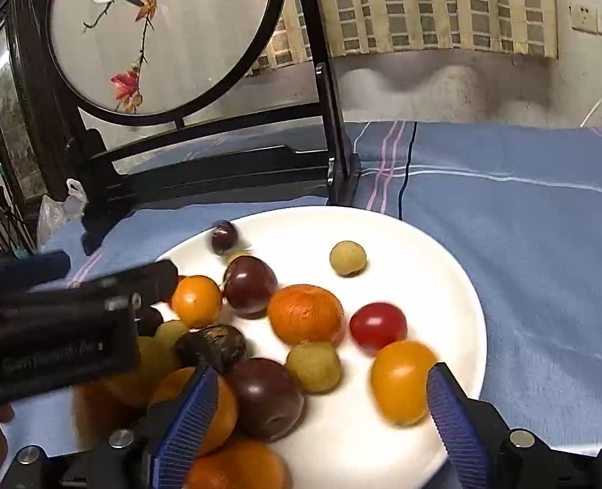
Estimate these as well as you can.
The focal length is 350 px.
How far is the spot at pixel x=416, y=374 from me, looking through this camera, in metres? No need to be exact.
around 0.14 metres

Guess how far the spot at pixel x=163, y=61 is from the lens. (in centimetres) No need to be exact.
around 32 centimetres

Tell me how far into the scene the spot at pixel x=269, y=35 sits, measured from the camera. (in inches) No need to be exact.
around 12 inches

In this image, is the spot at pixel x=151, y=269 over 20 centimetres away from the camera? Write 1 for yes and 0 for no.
0

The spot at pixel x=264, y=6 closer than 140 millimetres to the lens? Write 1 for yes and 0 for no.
0

